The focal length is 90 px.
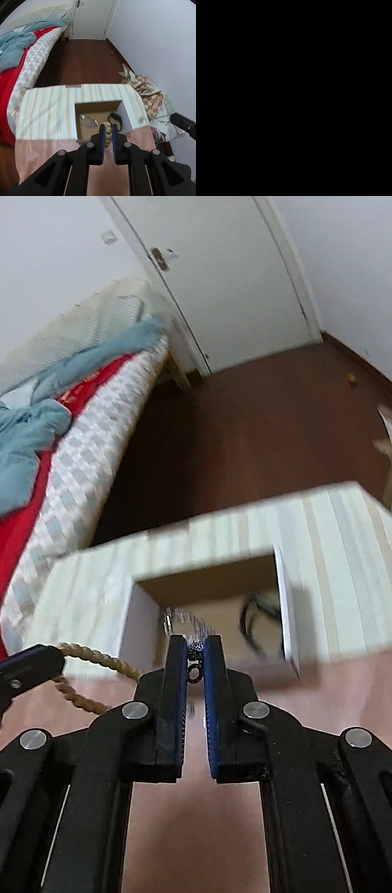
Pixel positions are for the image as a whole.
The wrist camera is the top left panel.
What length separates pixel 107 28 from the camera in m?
1.743

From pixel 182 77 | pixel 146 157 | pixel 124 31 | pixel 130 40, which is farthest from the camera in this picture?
pixel 124 31

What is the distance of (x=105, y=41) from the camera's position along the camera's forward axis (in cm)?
193.1

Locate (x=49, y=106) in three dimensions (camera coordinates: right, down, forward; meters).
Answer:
(-0.194, 0.031, 0.334)

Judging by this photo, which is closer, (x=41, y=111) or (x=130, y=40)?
(x=41, y=111)

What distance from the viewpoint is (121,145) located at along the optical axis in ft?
0.250

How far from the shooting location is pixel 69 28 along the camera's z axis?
5.186ft

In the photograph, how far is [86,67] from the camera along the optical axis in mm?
1211

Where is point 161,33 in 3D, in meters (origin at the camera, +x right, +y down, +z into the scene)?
(0.615, -0.677, 0.602)

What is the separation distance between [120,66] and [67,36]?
1484 millimetres

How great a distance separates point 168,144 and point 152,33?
1.229 m

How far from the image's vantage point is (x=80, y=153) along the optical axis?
6.4cm

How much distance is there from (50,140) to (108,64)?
130.5 centimetres

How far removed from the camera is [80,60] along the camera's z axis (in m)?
1.304

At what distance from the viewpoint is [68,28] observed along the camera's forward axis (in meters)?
1.560

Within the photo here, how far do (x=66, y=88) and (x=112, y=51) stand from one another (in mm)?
1608

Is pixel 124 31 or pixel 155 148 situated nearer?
pixel 155 148
